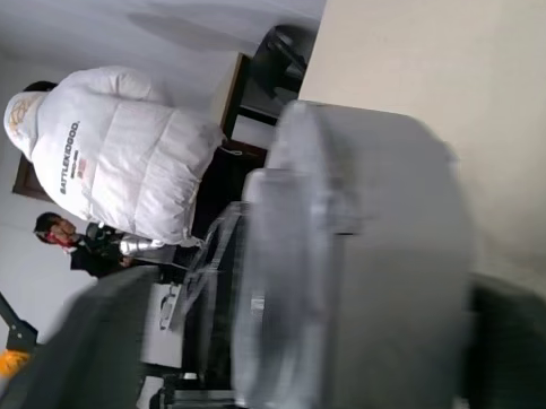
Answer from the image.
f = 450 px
Estimate the distance between the camera and point [533, 324]. Use meters. A rough figure will do.
=> 0.07
Report the depth value at point [133, 328]. Use meters. A rough figure will do.
=> 0.08
Along the viewing direction, how far away is point [70, 324] in meters? A rough figure will do.
=> 0.07
What's the z-distance of point [367, 357] from the camera in meters? A rough figure will do.
=> 0.08
what depth is point [355, 305] at
Use meters. A rough figure will do.
=> 0.07
Find the distance between point [92, 403] and the camera. Use meters. A rough figure will do.
=> 0.06
